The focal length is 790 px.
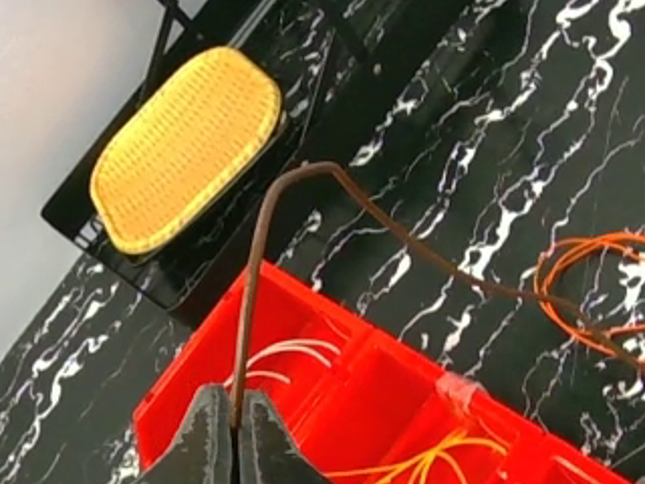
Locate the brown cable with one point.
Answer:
[287,182]

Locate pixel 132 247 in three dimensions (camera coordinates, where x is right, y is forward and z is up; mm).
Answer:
(-165, 674, -4)

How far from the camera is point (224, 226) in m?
0.697

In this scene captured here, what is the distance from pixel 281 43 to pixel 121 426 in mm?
413

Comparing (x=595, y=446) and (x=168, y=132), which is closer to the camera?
(x=595, y=446)

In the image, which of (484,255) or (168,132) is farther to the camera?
(168,132)

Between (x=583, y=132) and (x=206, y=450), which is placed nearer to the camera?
(x=206, y=450)

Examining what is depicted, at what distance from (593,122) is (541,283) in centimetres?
12.8

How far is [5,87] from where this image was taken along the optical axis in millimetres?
748

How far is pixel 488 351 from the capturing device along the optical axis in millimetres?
515

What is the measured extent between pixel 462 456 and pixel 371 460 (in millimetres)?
57

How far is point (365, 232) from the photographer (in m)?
0.620

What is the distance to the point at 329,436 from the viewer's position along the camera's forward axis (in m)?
0.464

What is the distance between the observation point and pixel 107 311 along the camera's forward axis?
28.57 inches

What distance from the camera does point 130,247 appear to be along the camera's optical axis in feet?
2.216

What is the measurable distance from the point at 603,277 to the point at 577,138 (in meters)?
0.114

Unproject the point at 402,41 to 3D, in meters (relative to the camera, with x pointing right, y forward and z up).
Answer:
(0.060, 0.636, 0.155)

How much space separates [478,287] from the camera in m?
0.543
